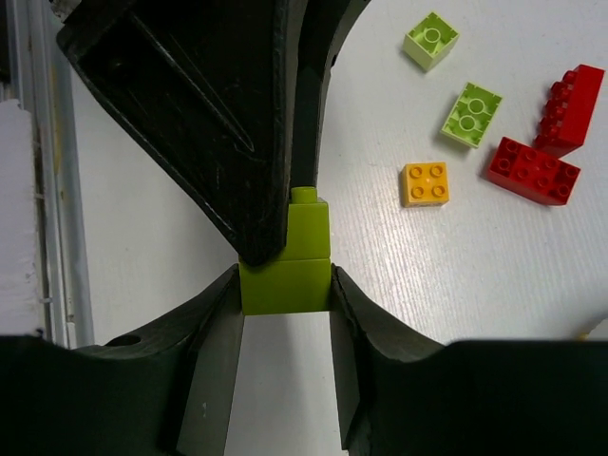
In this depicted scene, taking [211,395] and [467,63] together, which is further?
[467,63]

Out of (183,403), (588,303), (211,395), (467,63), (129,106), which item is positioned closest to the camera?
(183,403)

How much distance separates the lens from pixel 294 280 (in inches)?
5.11

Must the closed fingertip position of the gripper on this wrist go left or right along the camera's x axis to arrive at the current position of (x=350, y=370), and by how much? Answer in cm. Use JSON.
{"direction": "right", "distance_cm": 1.7}

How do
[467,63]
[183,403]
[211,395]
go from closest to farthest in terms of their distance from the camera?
[183,403] → [211,395] → [467,63]

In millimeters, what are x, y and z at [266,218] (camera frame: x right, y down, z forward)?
(-12, -5, 116)

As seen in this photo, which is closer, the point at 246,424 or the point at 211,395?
the point at 211,395

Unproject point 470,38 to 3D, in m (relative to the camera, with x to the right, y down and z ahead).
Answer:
(0.147, -0.172, 0.325)

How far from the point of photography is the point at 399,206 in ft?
1.012

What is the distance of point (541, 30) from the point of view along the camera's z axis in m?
0.321

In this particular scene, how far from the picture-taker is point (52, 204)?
0.331 metres

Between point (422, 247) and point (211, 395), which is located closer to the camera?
point (211, 395)

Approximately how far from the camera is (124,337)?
0.258ft

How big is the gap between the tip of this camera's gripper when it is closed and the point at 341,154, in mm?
192

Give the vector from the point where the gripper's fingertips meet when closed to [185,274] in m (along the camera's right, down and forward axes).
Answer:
(-0.094, 0.017, 0.164)

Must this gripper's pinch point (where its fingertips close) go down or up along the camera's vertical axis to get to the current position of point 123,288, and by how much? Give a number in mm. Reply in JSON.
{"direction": "down", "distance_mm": 30}

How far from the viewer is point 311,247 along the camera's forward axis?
0.128 metres

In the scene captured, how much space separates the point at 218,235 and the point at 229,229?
0.665ft

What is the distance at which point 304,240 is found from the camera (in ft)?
0.420

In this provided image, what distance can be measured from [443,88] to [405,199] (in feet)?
0.346

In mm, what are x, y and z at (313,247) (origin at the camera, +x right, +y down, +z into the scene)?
(3, 5, 128)

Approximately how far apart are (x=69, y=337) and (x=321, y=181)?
25.2 centimetres

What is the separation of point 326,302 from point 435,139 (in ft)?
0.771

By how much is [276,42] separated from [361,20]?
27.8 centimetres

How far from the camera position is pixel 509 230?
30.0 centimetres

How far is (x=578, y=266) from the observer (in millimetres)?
292

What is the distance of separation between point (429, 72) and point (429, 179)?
0.104 metres
